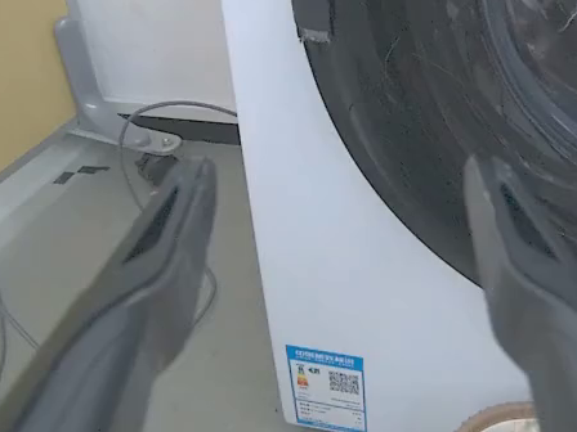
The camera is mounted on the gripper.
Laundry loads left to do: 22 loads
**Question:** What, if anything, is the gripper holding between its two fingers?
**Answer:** The gripper isn't holding anything.

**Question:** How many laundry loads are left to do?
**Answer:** There are 22 loads left to do.

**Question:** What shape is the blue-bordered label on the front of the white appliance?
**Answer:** Rectangular

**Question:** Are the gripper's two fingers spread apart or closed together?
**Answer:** Spread apart

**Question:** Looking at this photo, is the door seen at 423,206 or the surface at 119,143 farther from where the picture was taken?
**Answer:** the surface at 119,143

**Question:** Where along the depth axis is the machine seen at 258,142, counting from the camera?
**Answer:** 43.1 centimetres

